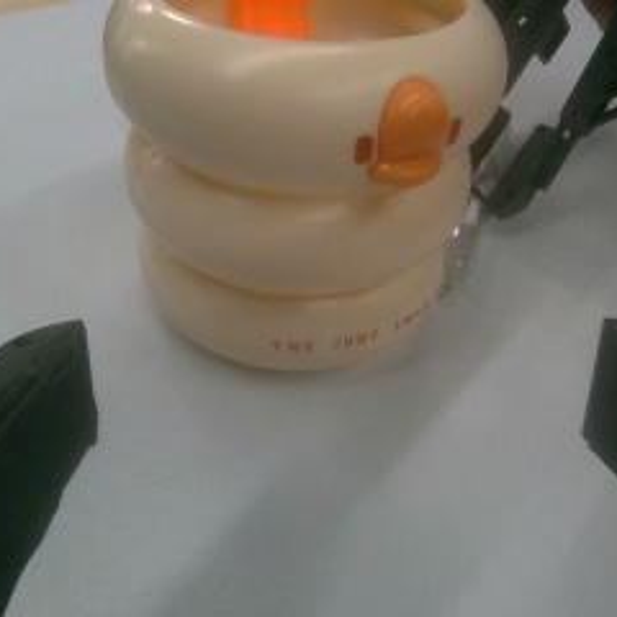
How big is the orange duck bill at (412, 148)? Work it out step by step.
True size ~ 2.1 cm
Edges: (403, 186), (429, 84)
Size in the image = sqrt((429 - 403)**2 + (186 - 84)**2) = 105 px
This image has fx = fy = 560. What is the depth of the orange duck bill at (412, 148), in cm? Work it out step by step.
Distance = focal length * true size / size in the image = 560 * 2.1 / 105 = 11.2 cm
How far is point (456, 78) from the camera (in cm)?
11.9
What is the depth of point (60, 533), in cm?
14.3
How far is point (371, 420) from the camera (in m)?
0.171
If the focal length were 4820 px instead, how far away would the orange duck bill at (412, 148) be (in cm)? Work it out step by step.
Distance = focal length * true size / size in the image = 4820 * 2.1 / 105 = 96.4 cm
